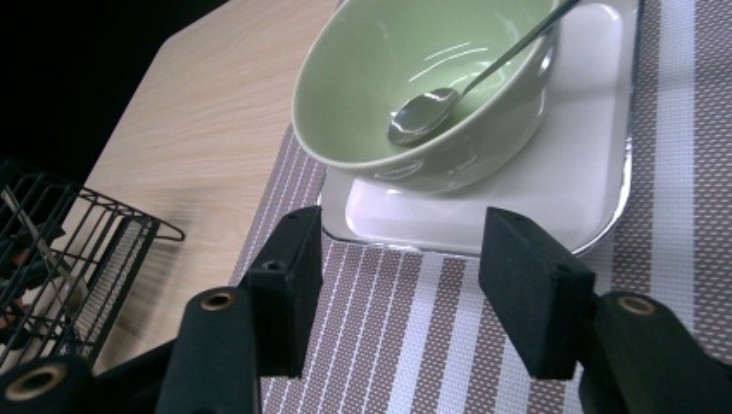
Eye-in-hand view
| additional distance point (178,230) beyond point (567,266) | 10 inches |
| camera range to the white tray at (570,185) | 6 inches |
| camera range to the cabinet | Not visible |
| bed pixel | Not in view |
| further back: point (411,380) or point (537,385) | Point (411,380) |
